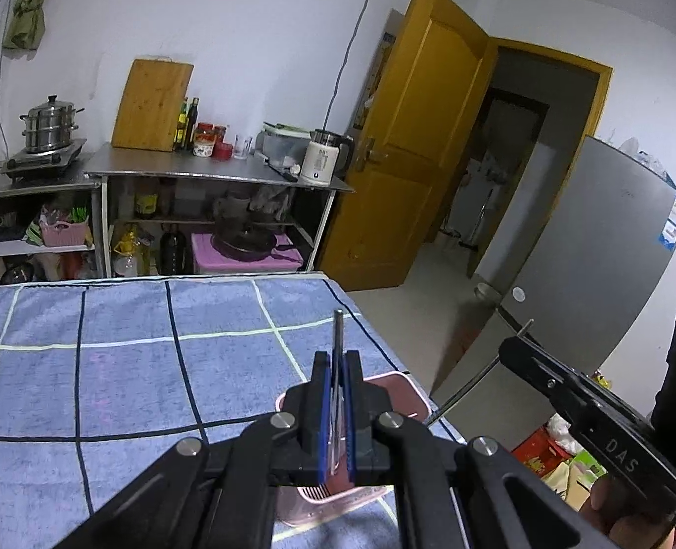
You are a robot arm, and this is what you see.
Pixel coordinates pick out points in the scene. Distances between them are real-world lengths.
As the crow flies, point (x=276, y=172) to point (x=259, y=44) is 707 mm.
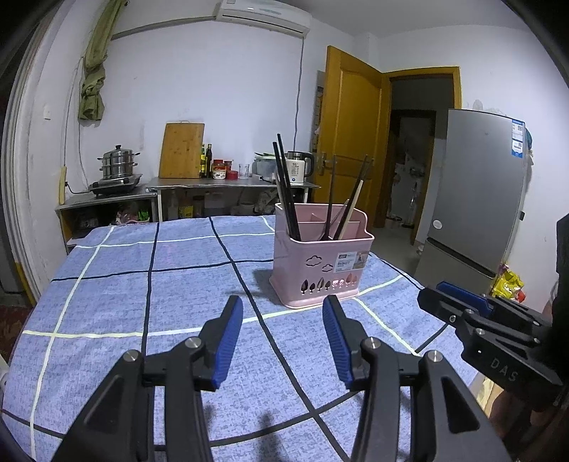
As the crow flies, point (x=395, y=144) to point (x=345, y=396) is 3771 mm.
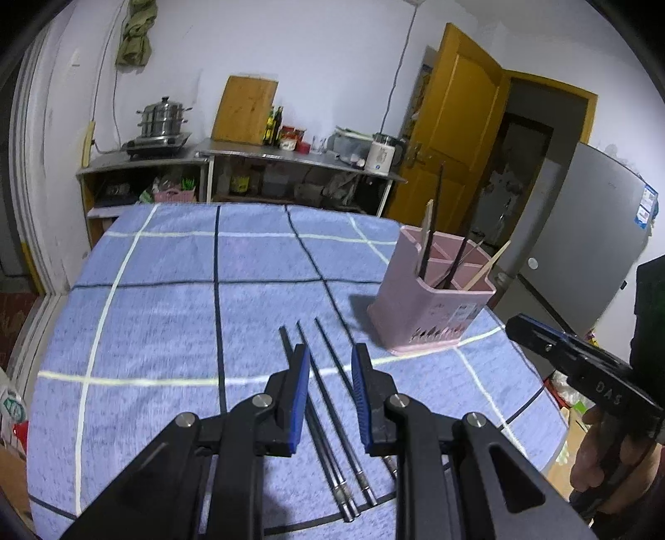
As the crow flies, point (x=465, y=402) to point (x=241, y=132) is 1599 mm.
